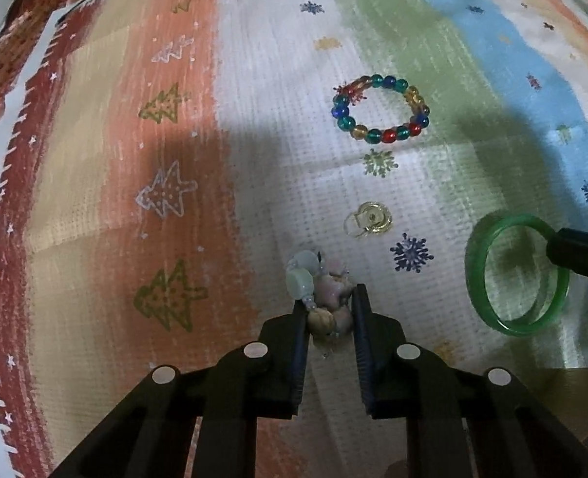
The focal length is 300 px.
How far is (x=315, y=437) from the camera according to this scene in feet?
0.41

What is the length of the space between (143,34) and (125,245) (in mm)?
219

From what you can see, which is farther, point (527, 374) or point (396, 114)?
point (396, 114)

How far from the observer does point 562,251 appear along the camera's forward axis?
12.3 centimetres

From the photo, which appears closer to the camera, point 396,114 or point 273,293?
point 273,293

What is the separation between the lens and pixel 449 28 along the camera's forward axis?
0.21m

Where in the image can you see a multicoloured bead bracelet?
(380, 108)

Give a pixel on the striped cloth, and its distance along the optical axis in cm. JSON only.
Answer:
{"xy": [424, 23], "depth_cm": 21.0}

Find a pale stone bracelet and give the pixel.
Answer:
(320, 288)

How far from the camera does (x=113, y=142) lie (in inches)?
7.28

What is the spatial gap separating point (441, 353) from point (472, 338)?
0.02 m

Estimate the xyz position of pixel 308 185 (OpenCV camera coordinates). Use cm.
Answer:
(0.8, -3.0, 16.8)

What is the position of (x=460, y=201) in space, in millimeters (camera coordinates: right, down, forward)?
(101, -22, 161)

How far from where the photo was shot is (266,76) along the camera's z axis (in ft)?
0.63

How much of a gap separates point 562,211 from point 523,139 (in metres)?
0.06

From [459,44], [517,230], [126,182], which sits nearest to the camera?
[517,230]

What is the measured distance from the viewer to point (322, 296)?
110 millimetres

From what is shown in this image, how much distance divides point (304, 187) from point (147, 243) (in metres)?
0.10

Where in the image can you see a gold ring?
(370, 219)

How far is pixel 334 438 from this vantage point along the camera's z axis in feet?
0.41

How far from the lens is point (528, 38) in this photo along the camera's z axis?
207 mm
